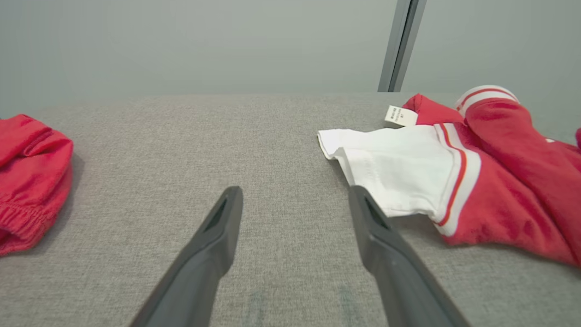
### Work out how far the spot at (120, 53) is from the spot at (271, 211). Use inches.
About 24.0in.

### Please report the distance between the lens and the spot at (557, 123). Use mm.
It's roughly 312mm from the lens.

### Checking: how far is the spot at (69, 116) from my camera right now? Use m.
Looks like 0.325m.

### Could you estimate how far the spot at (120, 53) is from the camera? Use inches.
I'd estimate 23.6in.

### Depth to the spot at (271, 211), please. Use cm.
Close to 18.7cm.

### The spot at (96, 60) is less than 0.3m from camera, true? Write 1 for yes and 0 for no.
0

